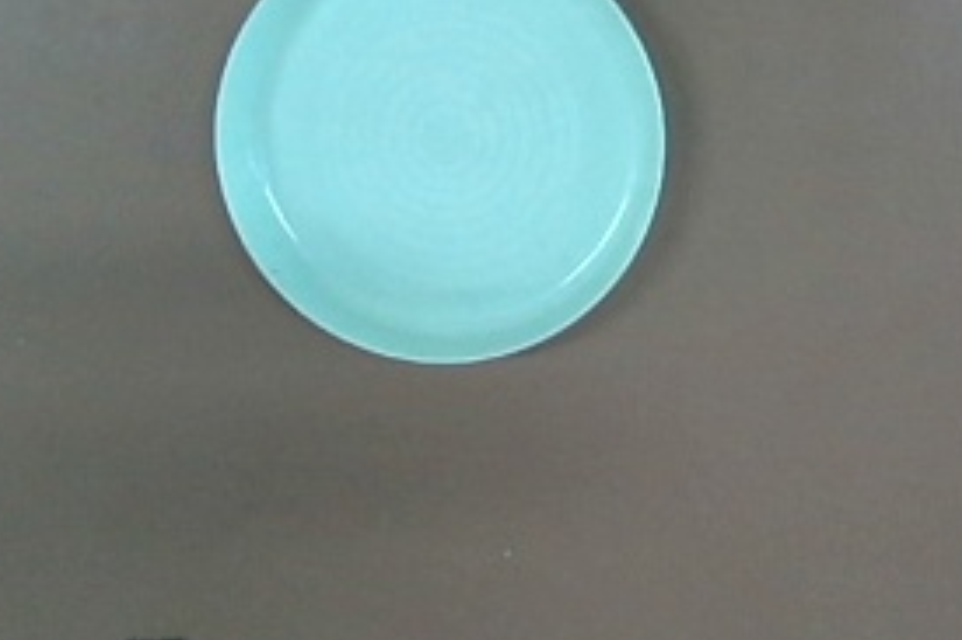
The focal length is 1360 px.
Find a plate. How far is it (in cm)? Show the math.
Pixel: (439, 96)
Opposite edges: (215, 138), (662, 138)
Apparent span = 662 - 215 = 447 px
Real span: about 18.5 cm
Depth = focal length * real span / apparent span = 1360 * 18.5 / 447 = 56.3 cm
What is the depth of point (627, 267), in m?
0.572
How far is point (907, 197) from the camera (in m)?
0.569
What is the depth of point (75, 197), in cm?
57.5
